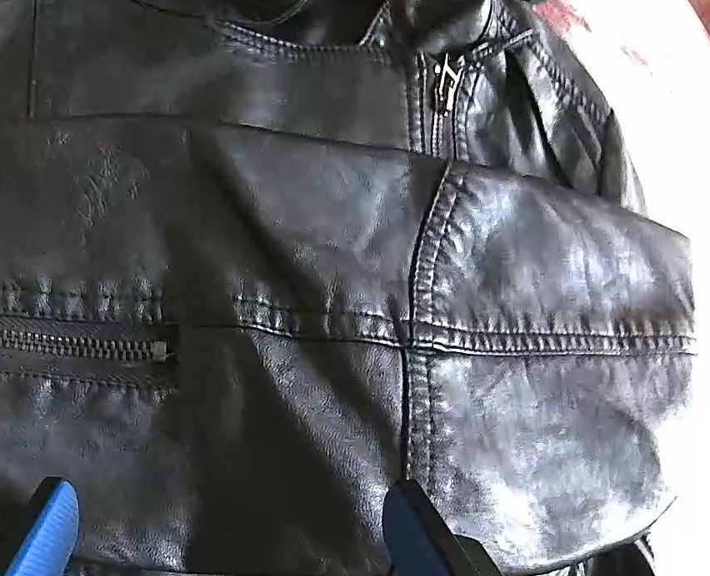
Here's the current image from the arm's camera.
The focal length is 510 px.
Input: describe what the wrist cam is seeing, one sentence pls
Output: A shiny black leather-look jacket with zippers and stitched seams lies on a pale surface, with the gripper's blue-and-black fingertips at the bottom of the frame.
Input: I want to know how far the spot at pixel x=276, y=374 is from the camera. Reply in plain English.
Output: Roughly 5.1 inches.
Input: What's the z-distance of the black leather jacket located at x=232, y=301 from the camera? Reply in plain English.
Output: Its depth is about 5.1 inches.
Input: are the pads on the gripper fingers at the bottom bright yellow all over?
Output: No, the gripper fingers are blue and black, not yellow.
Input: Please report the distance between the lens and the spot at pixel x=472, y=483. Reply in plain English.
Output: Around 5.6 inches.
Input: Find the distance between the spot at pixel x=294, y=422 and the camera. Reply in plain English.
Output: Roughly 5.1 inches from the viewpoint.
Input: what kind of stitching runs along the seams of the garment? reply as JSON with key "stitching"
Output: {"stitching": "double rows"}
